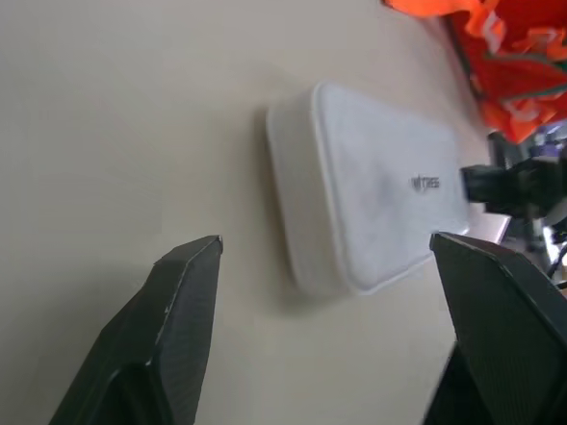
**Question:** Give me the range from the camera to the spot at pixel (286, 128). Answer in a sentence.
**Answer:** It's 14.3 cm away.

**Question:** how far away is the spot at pixel (501, 85) from the camera in this shot
Answer in a sentence.
**Answer:** I'd estimate 45.4 cm.

**Question:** Looking at this photo, what's the depth of the spot at pixel (496, 33)? Answer in a sentence.
**Answer:** It's about 41.8 cm away.

**Question:** Give the depth of the spot at pixel (192, 286) relative to the camera. Tell me briefly.
**Answer:** Somewhere near 7.3 cm.

**Question:** How long would a straight line from the spot at pixel (333, 168) to the spot at pixel (192, 286) be? Tell me briefly.
**Answer:** Looks like 7.7 cm.

**Question:** Measure how far the spot at pixel (501, 85) and the spot at pixel (457, 34) are from each other. Tell me briefly.
**Answer:** Estimated: 8.2 cm.

**Question:** The spot at pixel (141, 308) vs the spot at pixel (457, 34), which is nearer the lens? Answer in a sentence.
**Answer:** The closer one is the spot at pixel (141, 308).

**Question:** Can you estimate how far the spot at pixel (286, 128) is from the spot at pixel (496, 33)? Answer in a sentence.
**Answer:** It's about 39.9 cm.

